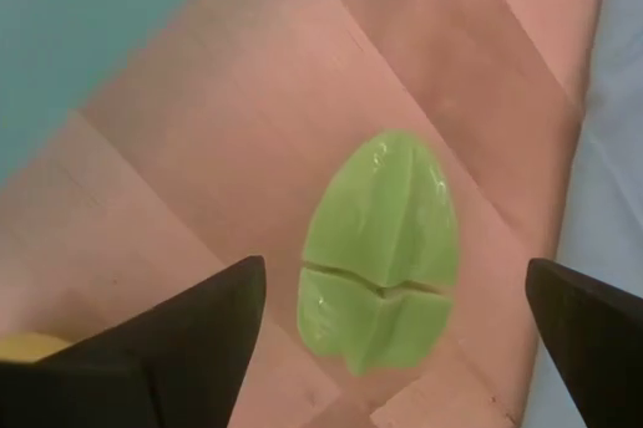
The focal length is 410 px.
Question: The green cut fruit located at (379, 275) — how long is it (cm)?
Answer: 7.5

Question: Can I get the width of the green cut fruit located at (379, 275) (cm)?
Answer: 4.9

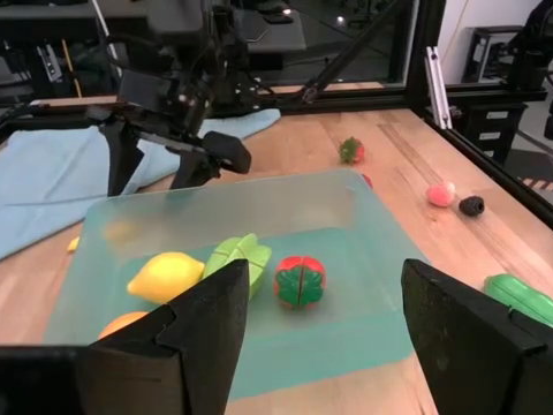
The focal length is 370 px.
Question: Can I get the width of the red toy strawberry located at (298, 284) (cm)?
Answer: 4.1

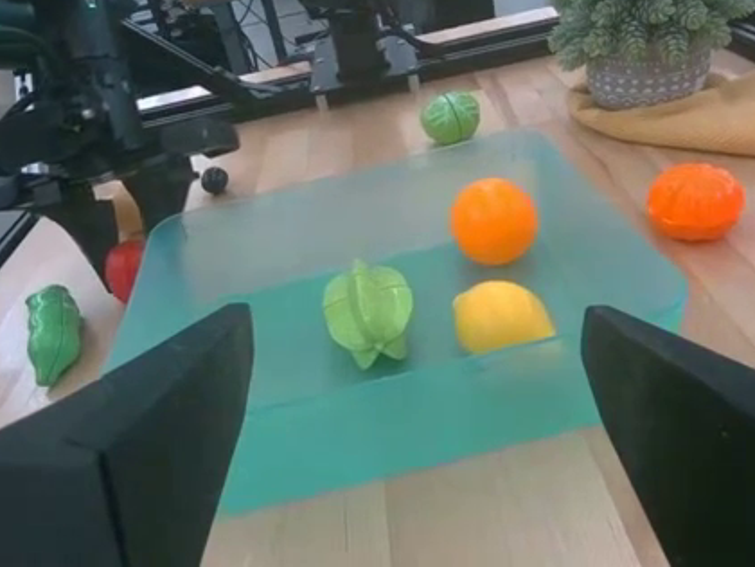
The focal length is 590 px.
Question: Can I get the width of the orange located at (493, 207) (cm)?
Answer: 5.1

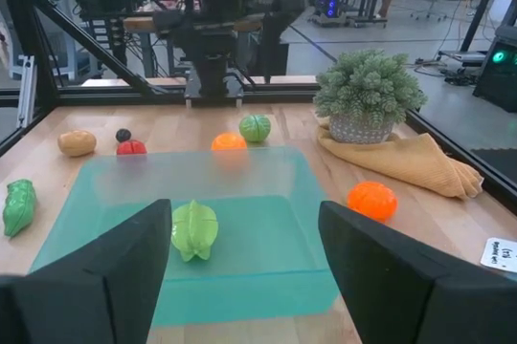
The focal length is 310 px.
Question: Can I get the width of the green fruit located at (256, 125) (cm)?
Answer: 5.0

